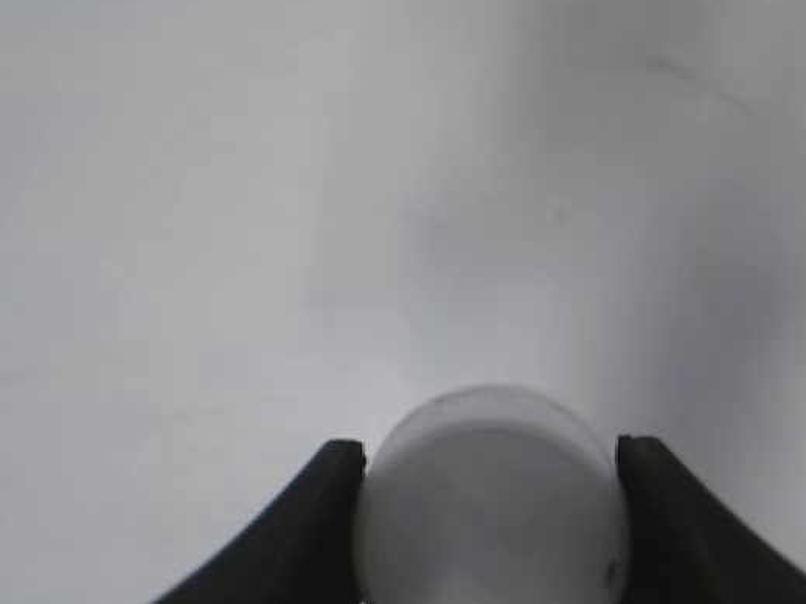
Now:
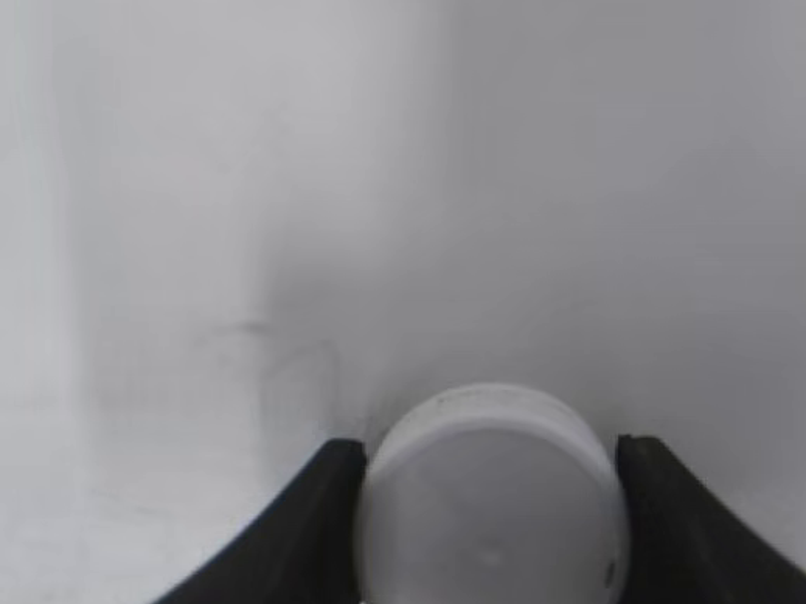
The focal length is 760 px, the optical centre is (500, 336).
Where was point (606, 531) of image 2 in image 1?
moved
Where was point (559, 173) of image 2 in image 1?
[740, 431]
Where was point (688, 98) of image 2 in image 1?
out of view
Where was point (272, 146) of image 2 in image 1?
[605, 386]
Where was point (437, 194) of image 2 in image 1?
[678, 427]
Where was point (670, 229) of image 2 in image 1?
[787, 471]
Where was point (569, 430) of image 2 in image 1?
moved
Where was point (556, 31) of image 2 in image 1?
[756, 369]
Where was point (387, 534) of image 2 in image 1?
moved
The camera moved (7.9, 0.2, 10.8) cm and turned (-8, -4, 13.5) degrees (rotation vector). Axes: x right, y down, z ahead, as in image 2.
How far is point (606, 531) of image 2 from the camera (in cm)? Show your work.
Same point in image 1: it moved, so can't triangulate
Depth by eye ≈ 10.2 cm
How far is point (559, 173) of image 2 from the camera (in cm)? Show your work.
Same point in image 1: (740, 431)
Lens distortion: small
With the camera's turn undone = (740, 431) rotated by (8, 4, -13.5) degrees = (802, 260)
Parallax in x = 802 − 559 = 243 px
Pixels from centre = 802 − 500 = 302 px
Depth = (focal length × move right − pixels from centre × move ahead) / parallax = (760 × 7.9 − 302 × 10.8) / 243 = (6004 − 3261.6) / 243 = 2742.4 / 243 = 11.3 cm
